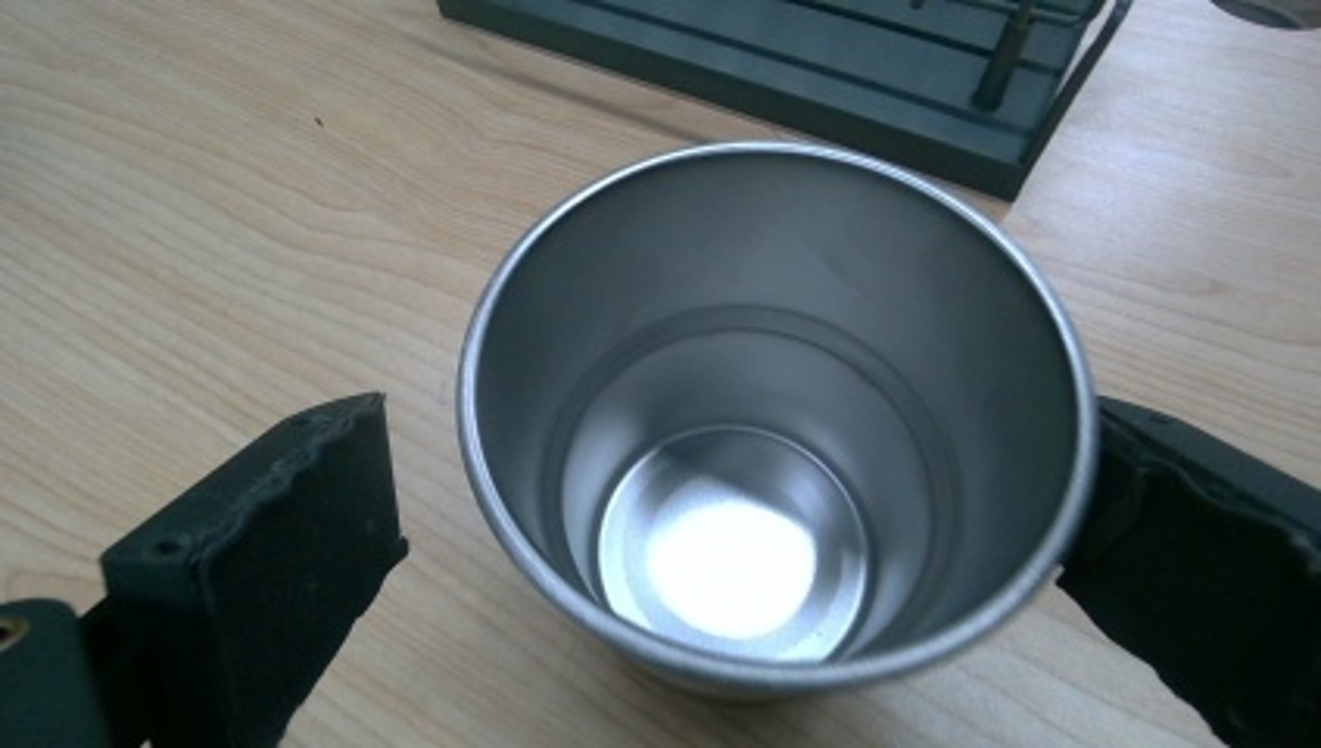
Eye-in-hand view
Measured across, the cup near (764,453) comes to 6.9 cm.
